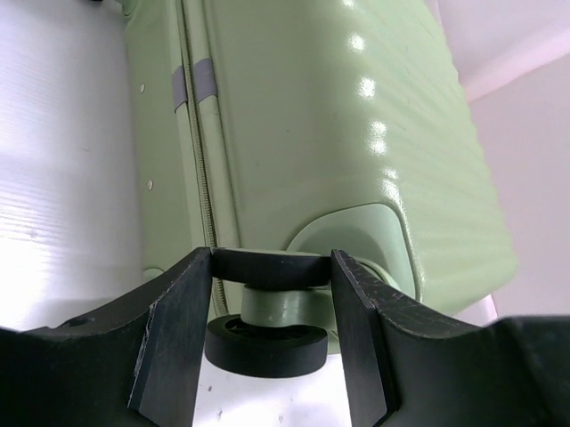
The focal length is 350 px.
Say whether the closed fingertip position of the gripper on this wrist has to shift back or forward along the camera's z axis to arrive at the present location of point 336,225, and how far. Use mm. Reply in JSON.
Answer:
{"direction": "forward", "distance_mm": 26}

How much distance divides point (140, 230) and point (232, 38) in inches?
7.61

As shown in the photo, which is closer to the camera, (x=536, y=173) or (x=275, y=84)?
(x=275, y=84)

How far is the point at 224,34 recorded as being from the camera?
0.23m

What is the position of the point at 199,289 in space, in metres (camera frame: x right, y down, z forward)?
(-0.031, 0.025, 0.124)

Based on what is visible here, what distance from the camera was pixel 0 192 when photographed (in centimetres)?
25.1

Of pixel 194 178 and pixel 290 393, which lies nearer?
pixel 194 178

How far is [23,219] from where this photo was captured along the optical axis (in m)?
0.26

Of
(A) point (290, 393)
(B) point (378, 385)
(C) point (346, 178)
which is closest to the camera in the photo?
(B) point (378, 385)

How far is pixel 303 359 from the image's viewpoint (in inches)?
5.06

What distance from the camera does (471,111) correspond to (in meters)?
0.84

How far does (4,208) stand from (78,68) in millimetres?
153

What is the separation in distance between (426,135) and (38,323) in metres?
0.32

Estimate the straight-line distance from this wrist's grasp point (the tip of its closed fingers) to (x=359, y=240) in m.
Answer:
0.05

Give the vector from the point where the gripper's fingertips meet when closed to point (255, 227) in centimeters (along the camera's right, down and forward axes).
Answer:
(-1.3, -1.1, 5.4)

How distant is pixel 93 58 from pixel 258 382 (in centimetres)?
37.9

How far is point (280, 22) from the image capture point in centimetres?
20.5

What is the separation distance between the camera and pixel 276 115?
7.96 inches

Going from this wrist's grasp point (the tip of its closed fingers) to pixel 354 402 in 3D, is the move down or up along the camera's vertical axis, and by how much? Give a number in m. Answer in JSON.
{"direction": "down", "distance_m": 0.041}

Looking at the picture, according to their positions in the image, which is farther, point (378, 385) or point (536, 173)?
point (536, 173)

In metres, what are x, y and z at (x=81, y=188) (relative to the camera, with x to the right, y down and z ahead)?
(-0.176, -0.026, 0.295)

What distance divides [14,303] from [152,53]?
23.0 centimetres

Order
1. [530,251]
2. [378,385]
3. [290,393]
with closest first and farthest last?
[378,385] < [290,393] < [530,251]

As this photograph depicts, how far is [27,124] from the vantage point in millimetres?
277

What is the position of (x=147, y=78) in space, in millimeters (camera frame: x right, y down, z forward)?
(-129, -129, 319)

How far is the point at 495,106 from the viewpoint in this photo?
31.63 inches

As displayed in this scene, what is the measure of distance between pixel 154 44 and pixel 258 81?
15.6 cm
